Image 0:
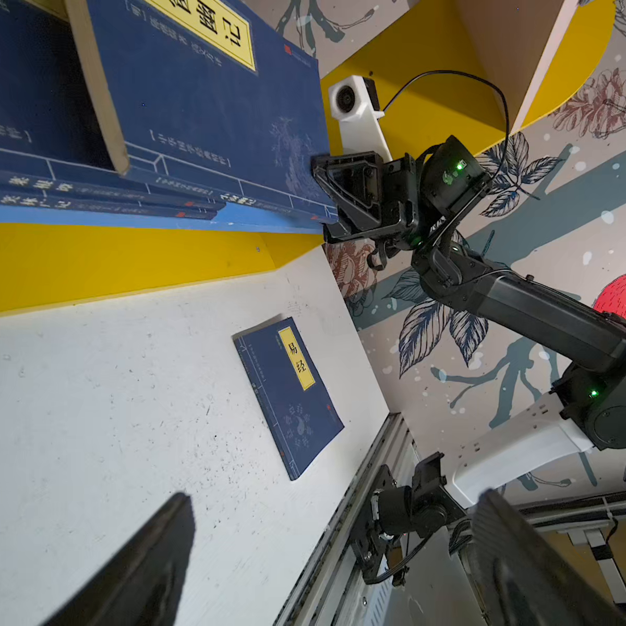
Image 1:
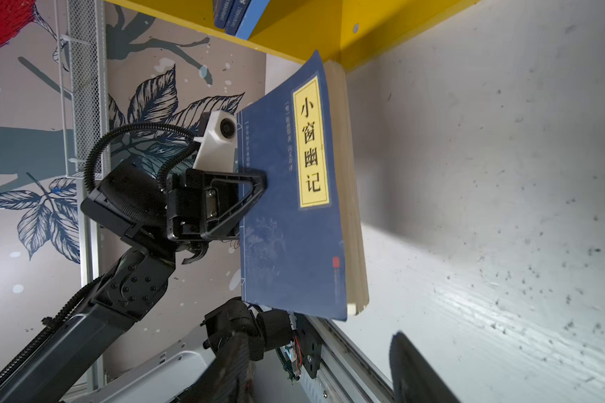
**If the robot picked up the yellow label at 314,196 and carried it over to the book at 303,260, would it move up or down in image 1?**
down

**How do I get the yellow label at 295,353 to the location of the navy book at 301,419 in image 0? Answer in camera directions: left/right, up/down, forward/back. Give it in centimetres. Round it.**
right by 1 centimetre; down by 8 centimetres; back by 4 centimetres

